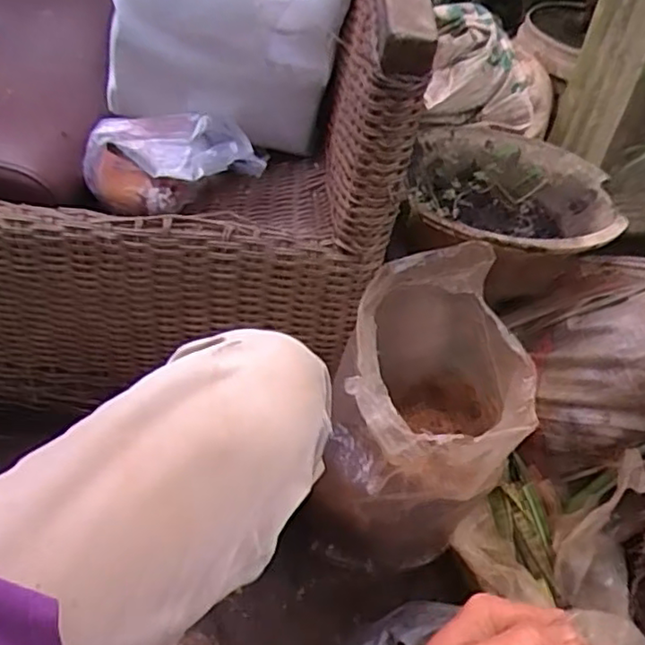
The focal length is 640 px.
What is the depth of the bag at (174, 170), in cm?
75.3
